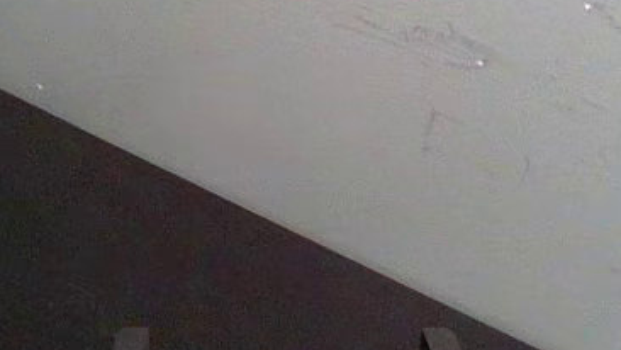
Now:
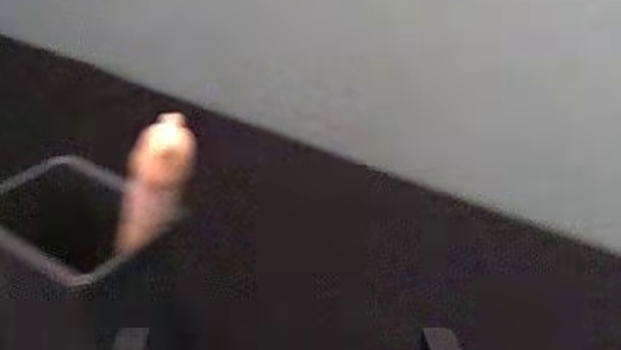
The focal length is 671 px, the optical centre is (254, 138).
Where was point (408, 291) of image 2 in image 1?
[124, 277]
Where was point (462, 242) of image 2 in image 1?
[186, 227]
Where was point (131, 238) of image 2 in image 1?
out of view
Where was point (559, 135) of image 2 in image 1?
[293, 127]
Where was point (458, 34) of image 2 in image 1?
[211, 9]
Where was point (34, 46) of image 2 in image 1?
out of view
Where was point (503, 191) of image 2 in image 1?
[232, 177]
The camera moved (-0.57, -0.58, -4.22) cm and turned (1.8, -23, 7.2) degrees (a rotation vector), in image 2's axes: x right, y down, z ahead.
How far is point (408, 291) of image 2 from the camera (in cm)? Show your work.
Match in image 1: (124, 277)
Lens distortion: small
Corrected for the turn = (124, 277) rotated by (-1.8, 23, -7.2) degrees = (417, 299)
Parallax in x = 417 - 408 = 9 px, too small to triangulate
Depth ~ 39.1 cm
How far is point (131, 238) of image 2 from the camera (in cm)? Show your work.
Match in image 1: out of view, so can't triangulate
Depth ~ 23.1 cm
